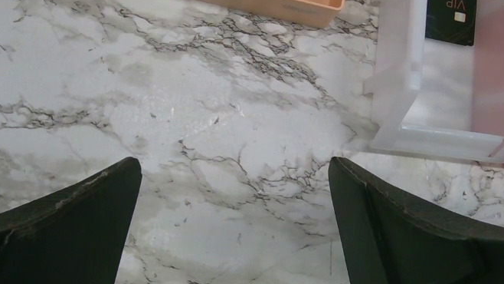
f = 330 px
> After spinning the image half a turn, is the white bin at (469,99) on the right-hand side?
[A] yes [B] no
B
> Would the white bin at (469,99) be cut away before the middle if you cropped the photo bit by bit from its right side?
[A] yes [B] no
A
